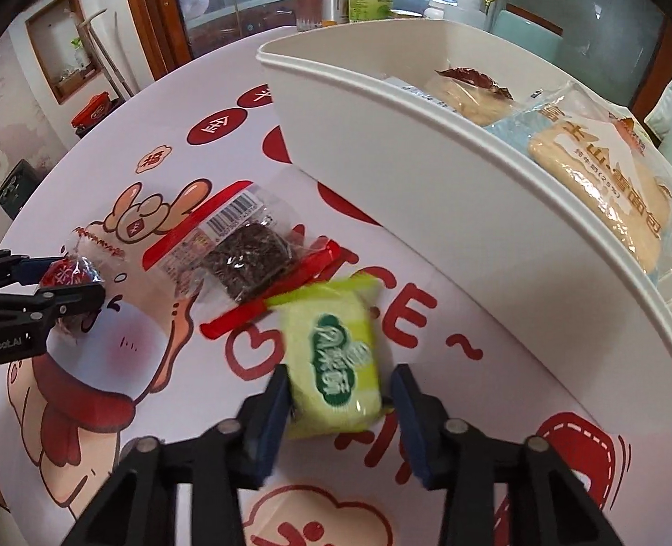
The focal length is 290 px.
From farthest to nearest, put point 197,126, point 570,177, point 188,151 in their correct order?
point 197,126 > point 188,151 > point 570,177

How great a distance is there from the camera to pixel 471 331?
13.2 cm

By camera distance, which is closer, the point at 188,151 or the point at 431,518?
the point at 431,518

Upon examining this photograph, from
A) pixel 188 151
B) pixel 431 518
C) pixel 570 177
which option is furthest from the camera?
pixel 188 151

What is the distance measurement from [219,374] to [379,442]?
0.082m

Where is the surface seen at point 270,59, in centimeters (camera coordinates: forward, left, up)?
(11.2, 3.3, 10.8)

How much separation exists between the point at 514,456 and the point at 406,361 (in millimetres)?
70

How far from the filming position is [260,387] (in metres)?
0.121

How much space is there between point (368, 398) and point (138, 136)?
0.347 meters

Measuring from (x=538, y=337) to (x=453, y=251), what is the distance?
0.060 meters

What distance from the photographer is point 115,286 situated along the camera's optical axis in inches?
5.88

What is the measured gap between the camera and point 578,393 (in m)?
0.101

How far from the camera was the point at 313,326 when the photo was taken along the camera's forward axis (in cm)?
11.7

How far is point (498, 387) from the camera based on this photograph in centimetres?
11.7

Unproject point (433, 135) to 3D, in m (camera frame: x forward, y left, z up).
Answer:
(0.086, -0.033, 0.048)

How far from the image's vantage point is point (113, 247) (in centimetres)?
16.6

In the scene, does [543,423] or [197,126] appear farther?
[197,126]

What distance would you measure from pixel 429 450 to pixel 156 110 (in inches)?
16.84

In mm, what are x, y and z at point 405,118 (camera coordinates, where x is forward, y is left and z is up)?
(89, -24, 55)

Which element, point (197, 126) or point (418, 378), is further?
point (197, 126)

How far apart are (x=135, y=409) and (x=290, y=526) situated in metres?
0.100

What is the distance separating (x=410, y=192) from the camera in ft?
0.393

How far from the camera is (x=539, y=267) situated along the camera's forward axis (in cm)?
8.6
